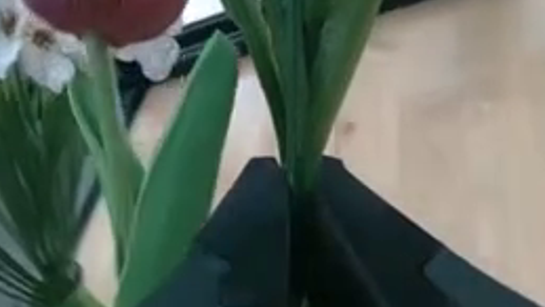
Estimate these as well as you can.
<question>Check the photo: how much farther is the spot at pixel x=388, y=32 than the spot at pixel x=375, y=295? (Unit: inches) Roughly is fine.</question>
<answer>Subtracting the depth of the spot at pixel x=375, y=295 from that of the spot at pixel x=388, y=32 gives 22 inches.</answer>
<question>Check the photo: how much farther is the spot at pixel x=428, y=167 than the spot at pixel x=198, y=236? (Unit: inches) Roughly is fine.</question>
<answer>Subtracting the depth of the spot at pixel x=198, y=236 from that of the spot at pixel x=428, y=167 gives 16 inches.</answer>
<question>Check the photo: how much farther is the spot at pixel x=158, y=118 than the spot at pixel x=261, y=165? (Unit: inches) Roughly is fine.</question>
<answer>Subtracting the depth of the spot at pixel x=261, y=165 from that of the spot at pixel x=158, y=118 gives 23 inches.</answer>
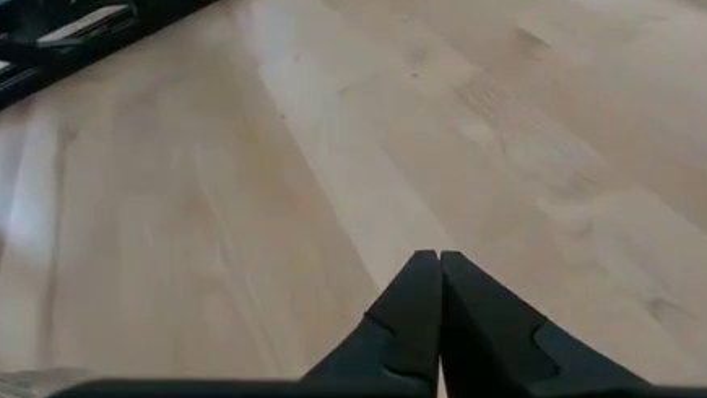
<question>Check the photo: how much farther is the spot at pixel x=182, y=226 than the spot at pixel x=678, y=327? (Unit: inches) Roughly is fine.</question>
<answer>Subtracting the depth of the spot at pixel x=678, y=327 from that of the spot at pixel x=182, y=226 gives 6 inches.</answer>
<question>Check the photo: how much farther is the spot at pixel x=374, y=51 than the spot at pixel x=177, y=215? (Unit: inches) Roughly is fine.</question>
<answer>Subtracting the depth of the spot at pixel x=177, y=215 from that of the spot at pixel x=374, y=51 gives 2 inches.</answer>
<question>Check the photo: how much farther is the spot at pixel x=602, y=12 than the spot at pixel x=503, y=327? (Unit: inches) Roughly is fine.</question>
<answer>Subtracting the depth of the spot at pixel x=503, y=327 from that of the spot at pixel x=602, y=12 gives 11 inches.</answer>
